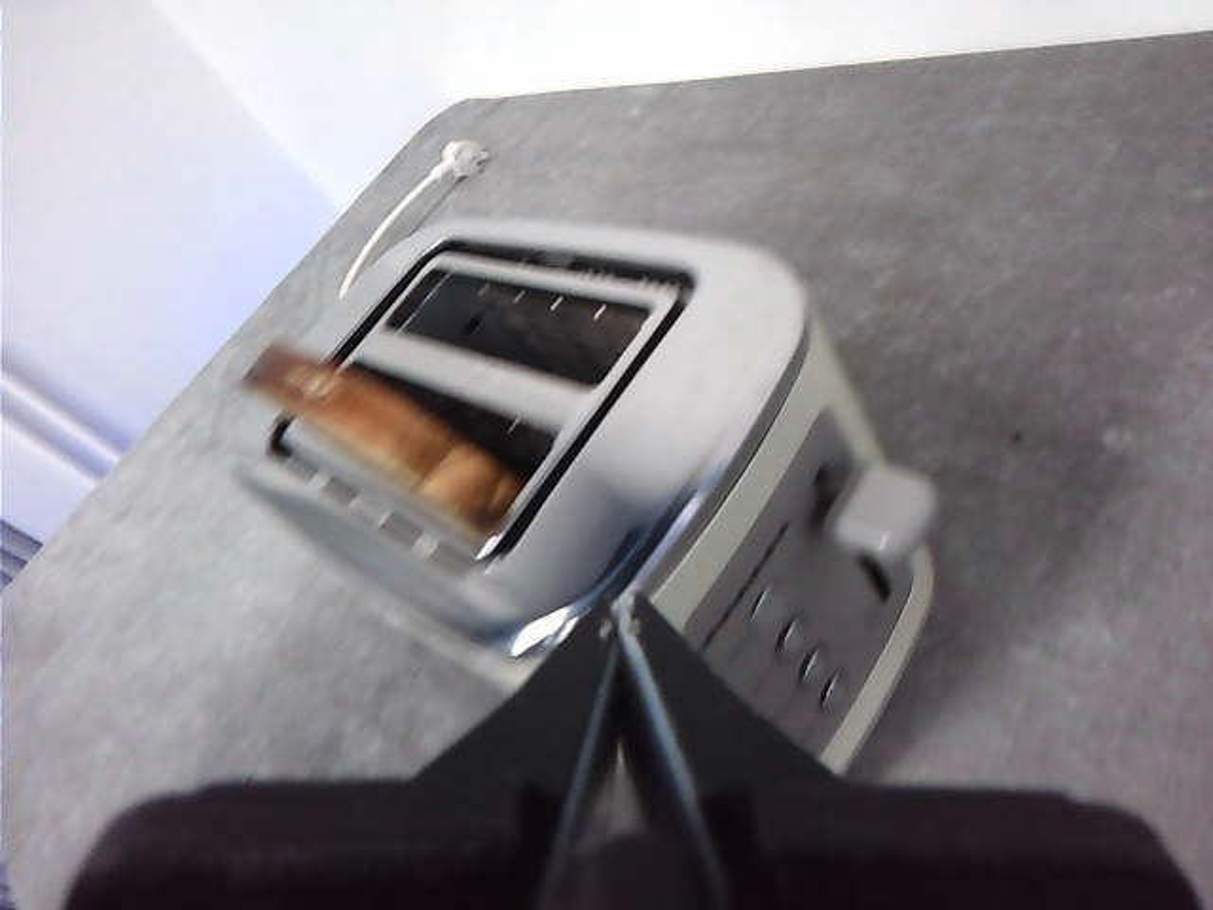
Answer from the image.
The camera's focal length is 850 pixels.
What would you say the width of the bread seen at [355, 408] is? I'd estimate 23mm.
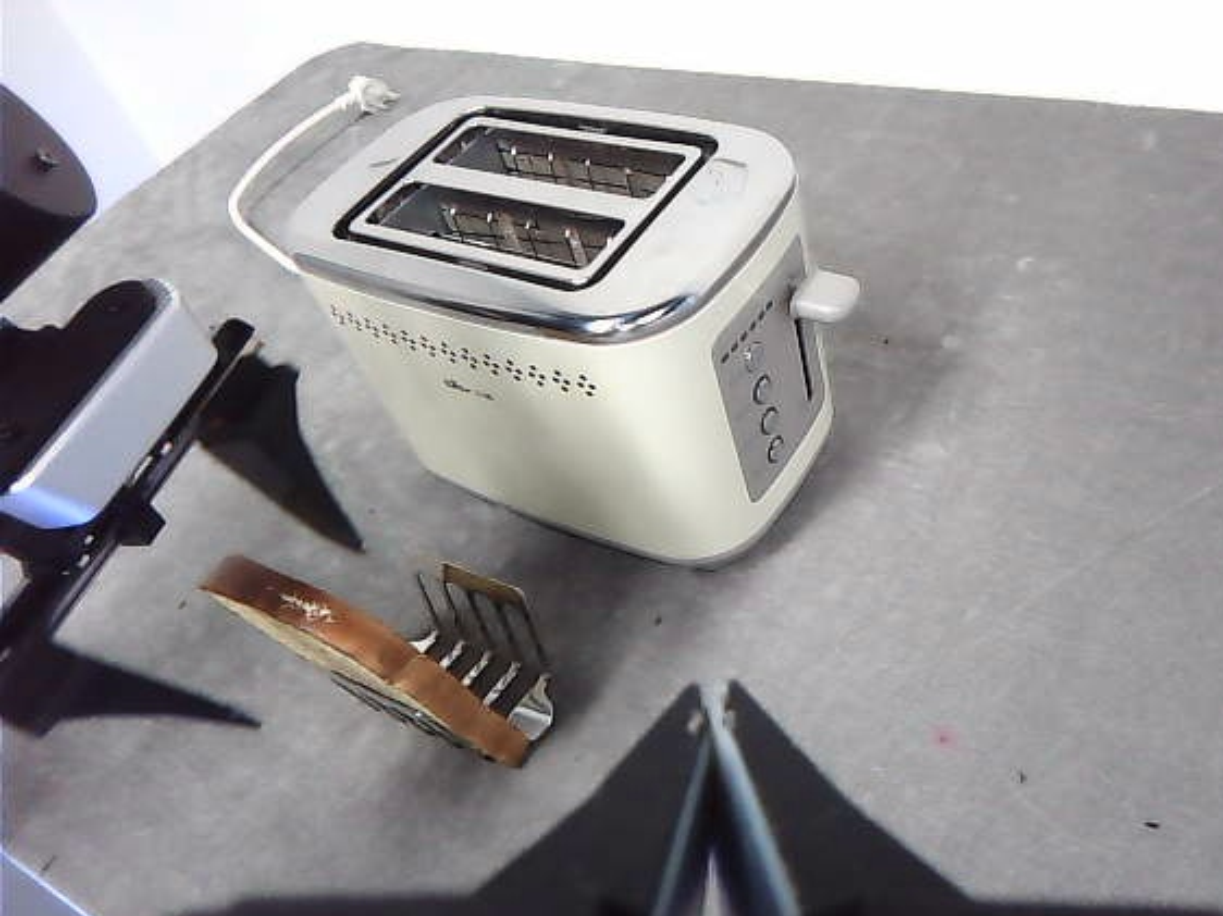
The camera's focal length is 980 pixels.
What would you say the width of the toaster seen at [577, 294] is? I'd estimate 268mm.
